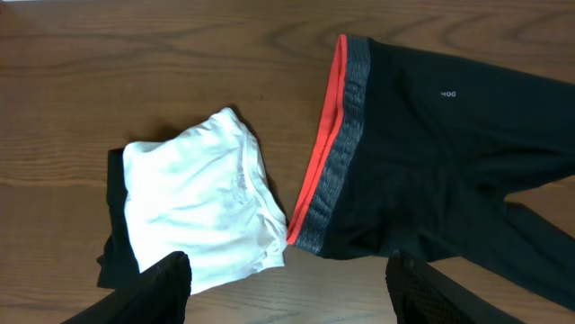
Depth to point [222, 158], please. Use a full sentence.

The camera sees point [222, 158] at a depth of 41.9cm.

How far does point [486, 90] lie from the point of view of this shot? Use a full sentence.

Measured from the camera, point [486, 90] is 45.4cm away.

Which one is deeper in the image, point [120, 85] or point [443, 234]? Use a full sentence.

Between point [443, 234] and point [120, 85], the greater distance from the camera belongs to point [120, 85].

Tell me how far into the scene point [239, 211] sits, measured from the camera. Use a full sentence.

From the lens, point [239, 211] is about 40.1cm away.

